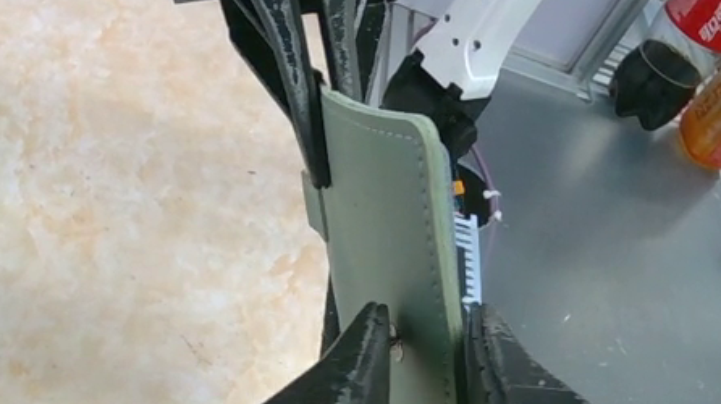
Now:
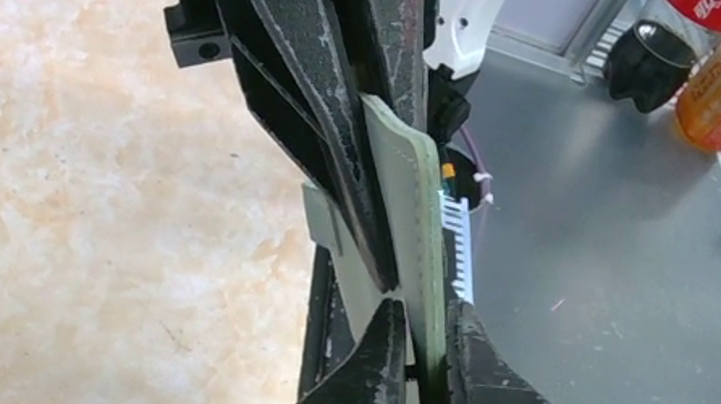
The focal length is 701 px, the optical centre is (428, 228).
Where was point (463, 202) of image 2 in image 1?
[472, 219]
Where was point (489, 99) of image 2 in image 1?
[498, 117]
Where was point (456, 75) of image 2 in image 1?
[466, 95]
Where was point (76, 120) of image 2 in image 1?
[100, 137]
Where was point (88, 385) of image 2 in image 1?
[113, 397]
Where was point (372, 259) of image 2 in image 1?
moved
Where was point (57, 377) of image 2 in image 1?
[84, 389]
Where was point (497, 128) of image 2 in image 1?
[505, 145]
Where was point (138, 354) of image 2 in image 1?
[161, 368]
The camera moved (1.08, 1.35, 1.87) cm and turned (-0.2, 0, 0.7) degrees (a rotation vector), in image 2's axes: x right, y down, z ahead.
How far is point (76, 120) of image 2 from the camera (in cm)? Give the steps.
Same point in image 1: (100, 137)
Lens distortion: small
With the camera's turn undone = (100, 137) rotated by (0.2, 0, -0.7) degrees = (99, 139)
Parallax in x = 99 − 76 = 23 px
Pixels from centre = 99 − 428 = -329 px
Depth = (focal length × move right − pixels from centre × move ahead) / parallax = (701 × 1.08 − (-329) × 1.87) / 23 = (757.08 − (-615.23)) / 23 = 1372.31 / 23 = 59.7 cm
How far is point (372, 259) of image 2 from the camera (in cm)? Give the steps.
Same point in image 1: it moved, so can't triangulate
Estimated depth ≈ 15.7 cm
